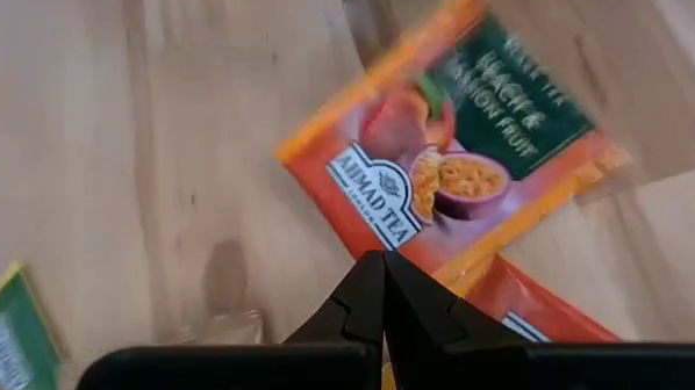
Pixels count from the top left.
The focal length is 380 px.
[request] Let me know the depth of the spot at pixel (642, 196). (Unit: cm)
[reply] 9.4cm.
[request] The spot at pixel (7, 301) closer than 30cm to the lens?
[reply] Yes.
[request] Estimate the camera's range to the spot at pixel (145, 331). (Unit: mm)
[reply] 125mm.
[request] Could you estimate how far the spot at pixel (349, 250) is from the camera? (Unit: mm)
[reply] 109mm.
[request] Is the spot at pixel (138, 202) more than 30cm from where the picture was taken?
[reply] No.
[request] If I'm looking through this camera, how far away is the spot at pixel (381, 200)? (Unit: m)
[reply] 0.108m.
